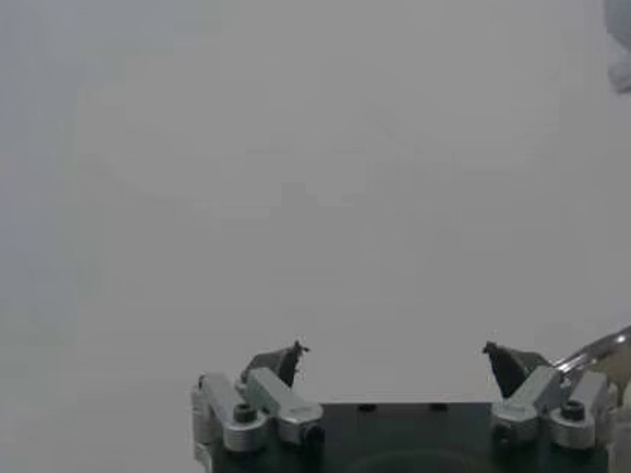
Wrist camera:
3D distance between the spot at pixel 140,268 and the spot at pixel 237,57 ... 34.0 cm
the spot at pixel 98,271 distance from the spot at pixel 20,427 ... 22.0 cm
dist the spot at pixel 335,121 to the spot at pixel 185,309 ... 34.6 cm
